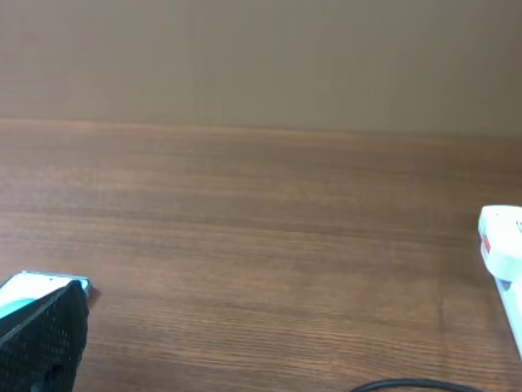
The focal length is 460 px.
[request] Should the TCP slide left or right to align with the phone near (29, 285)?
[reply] Left, judging by the image.
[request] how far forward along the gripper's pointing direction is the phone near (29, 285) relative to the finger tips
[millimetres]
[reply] 202 mm from the fingertips.
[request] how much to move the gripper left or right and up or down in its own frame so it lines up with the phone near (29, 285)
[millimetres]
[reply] Go 219 mm left and 176 mm down.
